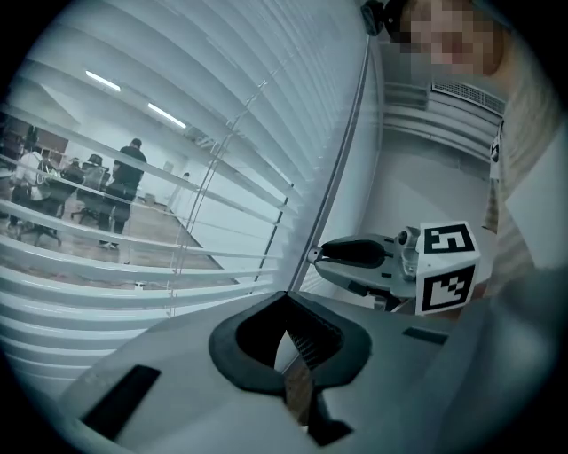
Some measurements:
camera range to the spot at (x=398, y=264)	12.5 cm
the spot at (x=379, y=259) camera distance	14.6 cm
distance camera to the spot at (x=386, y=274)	12.3 cm
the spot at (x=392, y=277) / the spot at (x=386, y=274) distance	0.8 cm
